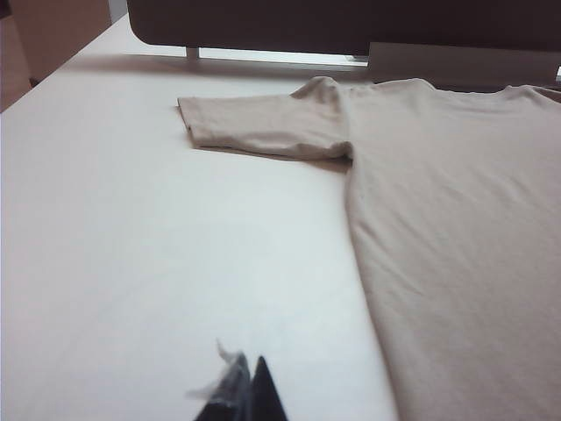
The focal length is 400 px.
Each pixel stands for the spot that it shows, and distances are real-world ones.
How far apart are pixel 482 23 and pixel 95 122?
65.5cm

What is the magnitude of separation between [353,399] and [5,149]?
1.403 ft

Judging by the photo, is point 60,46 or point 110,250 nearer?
point 110,250

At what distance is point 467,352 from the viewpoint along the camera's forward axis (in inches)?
9.97

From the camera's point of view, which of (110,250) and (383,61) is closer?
(110,250)

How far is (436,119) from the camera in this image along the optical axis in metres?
0.56

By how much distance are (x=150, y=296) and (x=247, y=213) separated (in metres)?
0.12

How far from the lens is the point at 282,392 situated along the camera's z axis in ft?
0.74

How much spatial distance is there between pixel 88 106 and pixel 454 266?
0.48 m

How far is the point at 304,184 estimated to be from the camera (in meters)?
0.41

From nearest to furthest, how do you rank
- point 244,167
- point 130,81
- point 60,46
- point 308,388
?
point 308,388
point 244,167
point 130,81
point 60,46

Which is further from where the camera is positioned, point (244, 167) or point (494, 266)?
point (244, 167)

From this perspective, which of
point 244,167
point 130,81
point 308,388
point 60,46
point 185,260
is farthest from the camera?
point 60,46

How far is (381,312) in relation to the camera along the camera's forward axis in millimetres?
275

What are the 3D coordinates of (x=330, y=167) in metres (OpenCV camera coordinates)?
(0.046, -0.048, 0.436)

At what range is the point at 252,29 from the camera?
70.2cm

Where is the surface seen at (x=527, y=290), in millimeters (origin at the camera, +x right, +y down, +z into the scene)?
(180, 60, 301)

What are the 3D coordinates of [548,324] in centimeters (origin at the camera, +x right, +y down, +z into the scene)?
(17.9, 7.8, 27.5)

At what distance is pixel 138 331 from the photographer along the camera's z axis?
0.25 metres

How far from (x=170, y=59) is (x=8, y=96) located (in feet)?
8.19

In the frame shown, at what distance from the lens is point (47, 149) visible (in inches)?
16.92

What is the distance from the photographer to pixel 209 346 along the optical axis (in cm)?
24.6

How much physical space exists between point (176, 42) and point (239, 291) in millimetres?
585
